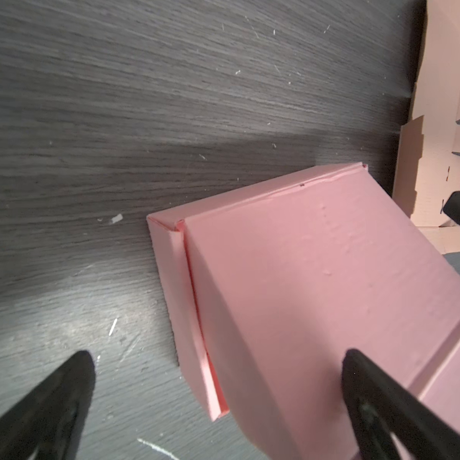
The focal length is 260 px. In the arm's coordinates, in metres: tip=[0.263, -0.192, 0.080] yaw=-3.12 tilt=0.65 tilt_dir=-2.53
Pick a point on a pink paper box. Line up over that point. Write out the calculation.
Pink paper box: at (301, 272)
Going straight down, the gripper lands at: (148, 298)
Error right in the picture ≈ 0.047 m
Error up in the picture ≈ 0.026 m
Picture right, in the arm's axes = (cos(yaw), sin(yaw)) = (cos(-3.12), sin(-3.12)) = (-1.000, -0.022)
Picture up, in the arm's axes = (-sin(yaw), cos(yaw)) = (0.022, -1.000)
Move = error right · picture right + error up · picture up = 0.047 · (-1.000, -0.022) + 0.026 · (0.022, -1.000) = (-0.046, -0.027) m
New position = tip + move = (0.263, -0.192) + (-0.046, -0.027) = (0.217, -0.219) m
Length of the move = √((-0.046)² + (-0.027)²) = 0.053 m
Lined up to begin with (within 0.02 m)? 0.053 ≥ 0.02, so no
